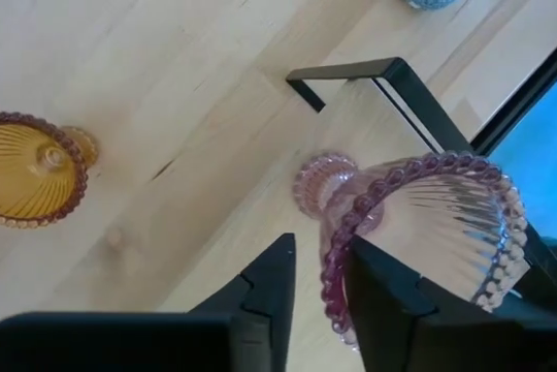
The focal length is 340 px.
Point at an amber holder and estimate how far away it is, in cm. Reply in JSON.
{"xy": [21, 171], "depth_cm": 19.8}
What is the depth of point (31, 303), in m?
0.300
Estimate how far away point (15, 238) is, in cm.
28.3
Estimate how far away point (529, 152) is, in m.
1.481
